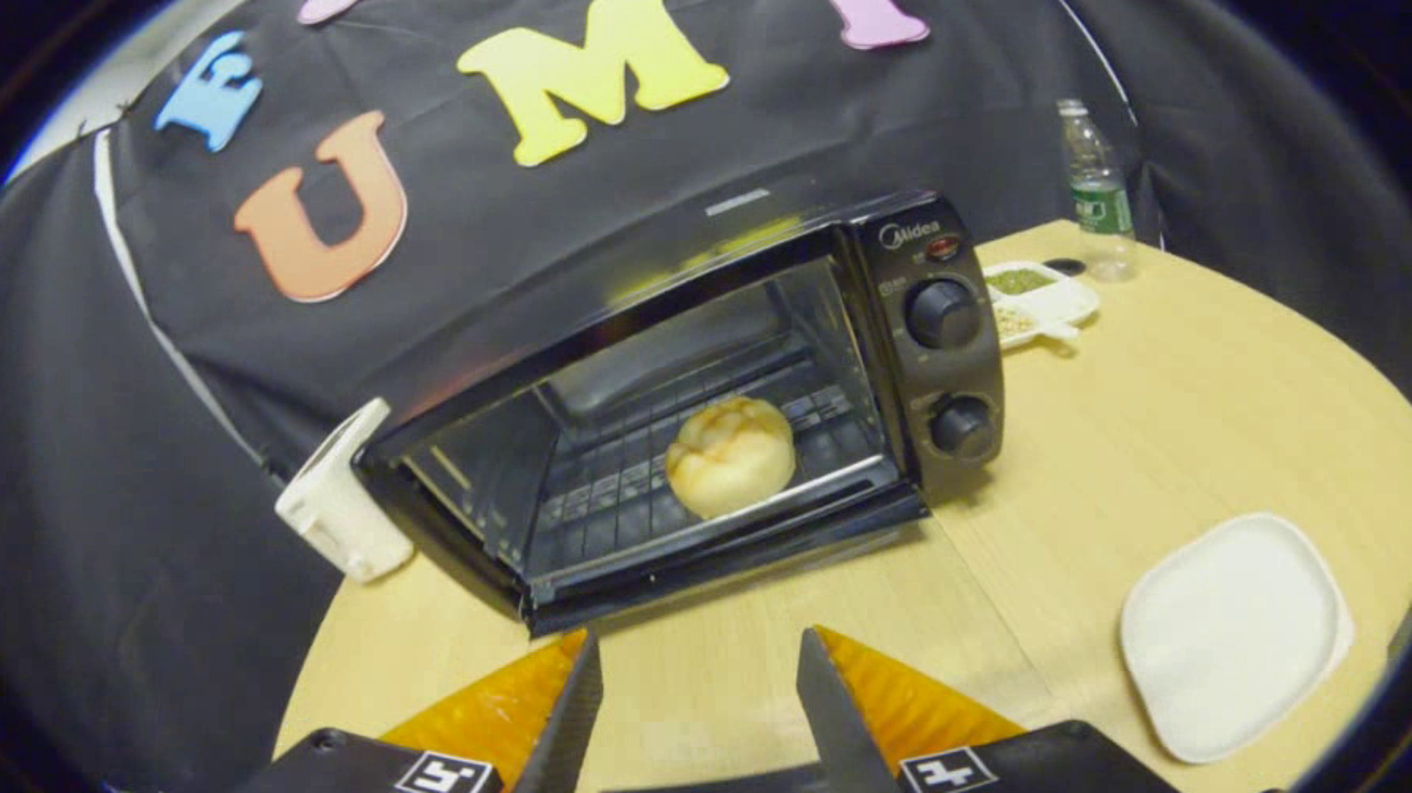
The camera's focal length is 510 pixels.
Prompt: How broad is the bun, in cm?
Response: I'd put it at 9.3 centimetres.

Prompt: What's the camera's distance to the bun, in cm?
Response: It's roughly 32.8 centimetres from the lens.

